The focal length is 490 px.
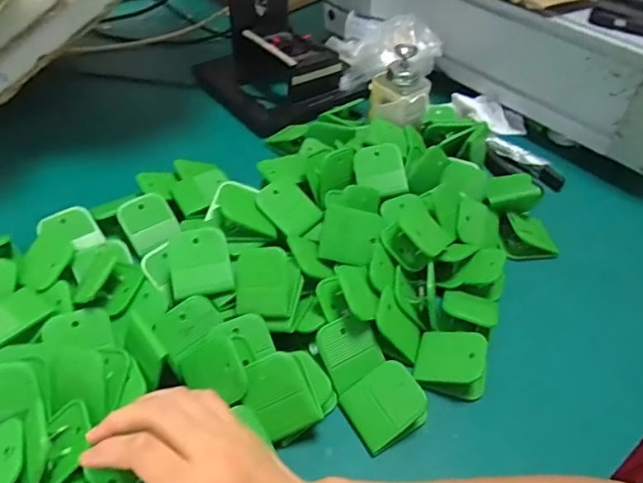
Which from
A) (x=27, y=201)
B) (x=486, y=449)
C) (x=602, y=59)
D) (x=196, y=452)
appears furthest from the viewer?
(x=486, y=449)

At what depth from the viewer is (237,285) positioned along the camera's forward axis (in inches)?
15.71

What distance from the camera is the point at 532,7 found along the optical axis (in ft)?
1.743

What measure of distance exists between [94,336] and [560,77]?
1.812ft

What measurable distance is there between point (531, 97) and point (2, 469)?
2.114 feet

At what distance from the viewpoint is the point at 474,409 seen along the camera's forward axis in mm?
981

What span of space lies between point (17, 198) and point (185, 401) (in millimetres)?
402

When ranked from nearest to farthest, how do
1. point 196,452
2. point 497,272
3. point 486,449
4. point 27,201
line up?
point 196,452 < point 497,272 < point 27,201 < point 486,449

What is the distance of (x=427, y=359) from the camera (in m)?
0.389

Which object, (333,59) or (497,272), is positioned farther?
(333,59)

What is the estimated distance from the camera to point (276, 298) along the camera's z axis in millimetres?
384

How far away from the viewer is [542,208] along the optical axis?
69.0 centimetres

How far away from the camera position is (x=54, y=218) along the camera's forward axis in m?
0.457

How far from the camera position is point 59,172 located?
22.98 inches

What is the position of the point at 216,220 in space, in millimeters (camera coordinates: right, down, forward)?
(-94, -18, 439)

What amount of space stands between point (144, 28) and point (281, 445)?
0.737m

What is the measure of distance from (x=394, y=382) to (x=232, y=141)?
1.226 feet

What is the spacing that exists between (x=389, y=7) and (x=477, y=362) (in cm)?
53.8

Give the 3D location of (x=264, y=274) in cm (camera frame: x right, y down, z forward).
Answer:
(-4.5, 2.6, 39.0)

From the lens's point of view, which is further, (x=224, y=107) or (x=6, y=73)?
(x=224, y=107)

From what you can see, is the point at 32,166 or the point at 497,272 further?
the point at 32,166

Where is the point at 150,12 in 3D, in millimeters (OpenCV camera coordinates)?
(-290, -388, 839)

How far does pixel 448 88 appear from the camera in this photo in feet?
2.157
